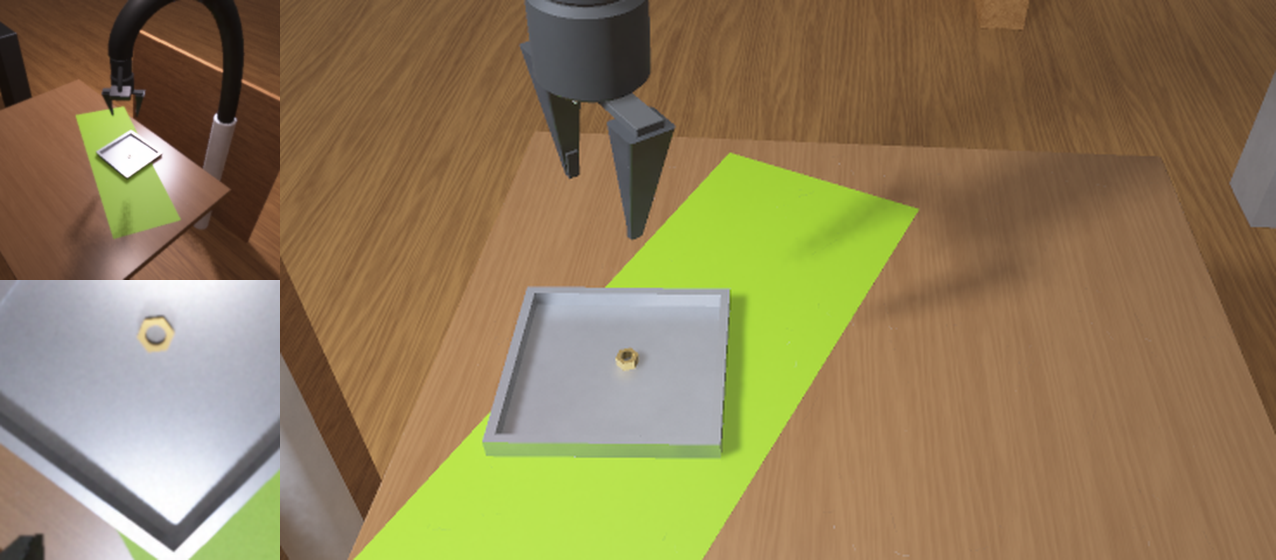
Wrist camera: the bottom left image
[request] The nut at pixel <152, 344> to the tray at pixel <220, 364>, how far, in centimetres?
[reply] 3.7 centimetres
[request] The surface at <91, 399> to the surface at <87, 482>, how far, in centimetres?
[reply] 4.6 centimetres
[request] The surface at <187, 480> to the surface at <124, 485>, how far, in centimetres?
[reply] 3.5 centimetres
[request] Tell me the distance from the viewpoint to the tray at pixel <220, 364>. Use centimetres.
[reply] 32.5 centimetres
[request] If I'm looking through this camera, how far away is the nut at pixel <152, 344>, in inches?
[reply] 12.5 inches
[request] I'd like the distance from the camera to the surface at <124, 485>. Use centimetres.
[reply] 35.5 centimetres
